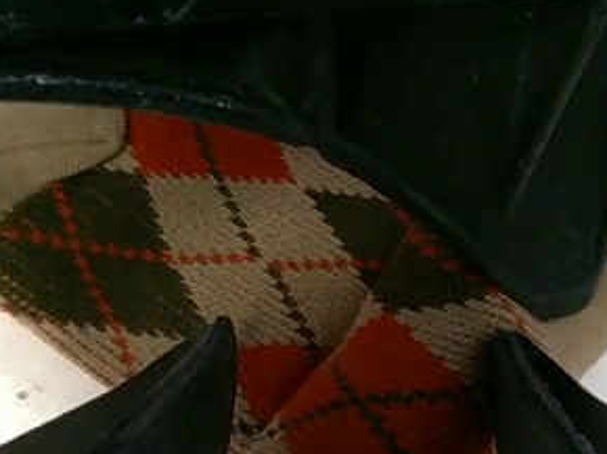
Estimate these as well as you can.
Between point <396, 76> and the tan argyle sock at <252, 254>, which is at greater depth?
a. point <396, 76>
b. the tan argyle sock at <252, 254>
b.
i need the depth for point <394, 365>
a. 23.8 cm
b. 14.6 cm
b.
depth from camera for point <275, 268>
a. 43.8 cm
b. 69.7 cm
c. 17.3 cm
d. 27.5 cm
c.
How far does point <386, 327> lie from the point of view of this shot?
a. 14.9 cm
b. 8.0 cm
a.
